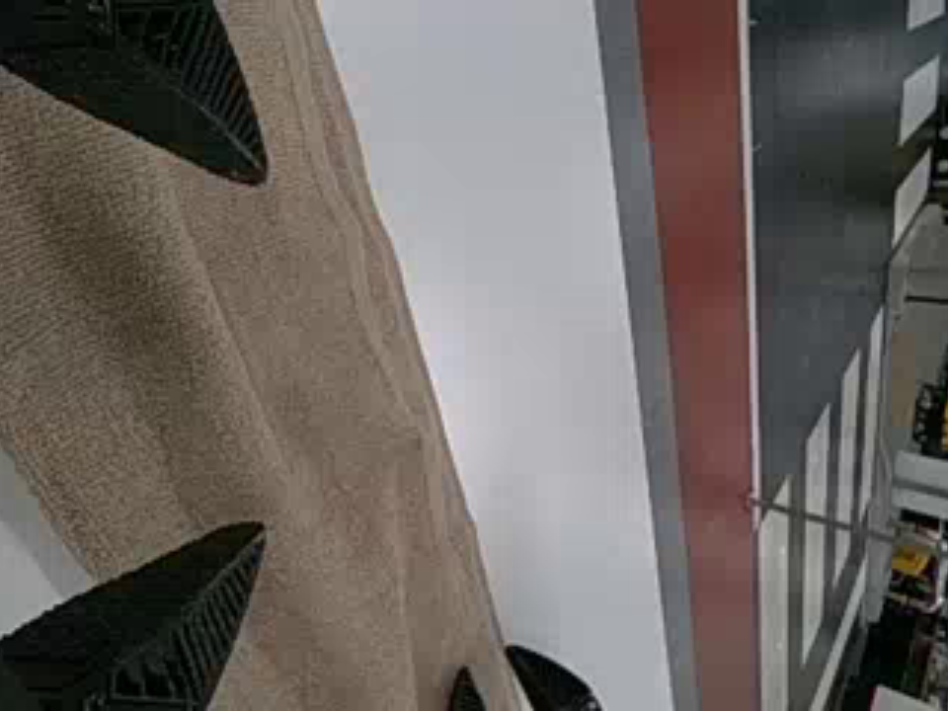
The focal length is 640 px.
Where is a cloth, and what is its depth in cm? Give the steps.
Pixel: (211, 392)
Endpoints: (15, 460), (416, 342)
Apparent size = √((416 − 15)² + (460 − 342)²) = 418 px
Real size ≈ 16.0 cm
Depth = focal length × real size / apparent size = 640 × 16.0 / 418 = 24.5 cm
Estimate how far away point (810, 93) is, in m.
3.448
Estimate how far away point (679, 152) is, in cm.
233.4
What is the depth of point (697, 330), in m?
2.687
